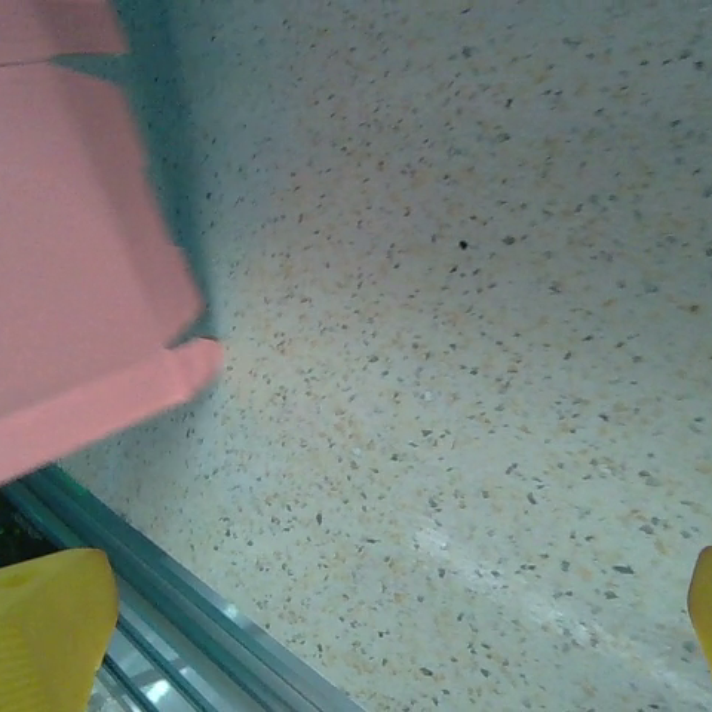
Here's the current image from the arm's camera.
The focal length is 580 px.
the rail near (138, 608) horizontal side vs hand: left
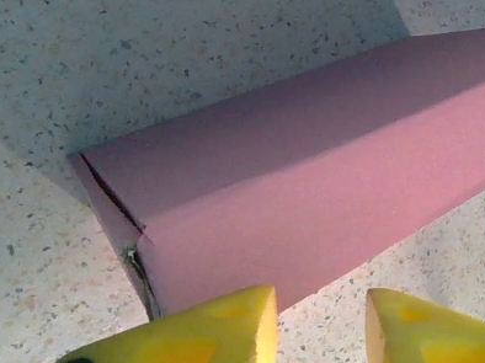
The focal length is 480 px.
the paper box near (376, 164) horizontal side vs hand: right
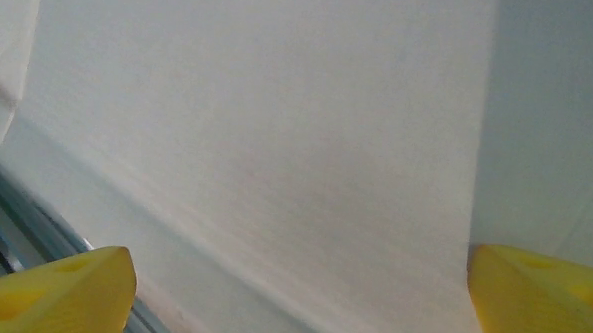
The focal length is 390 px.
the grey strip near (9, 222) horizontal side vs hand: left
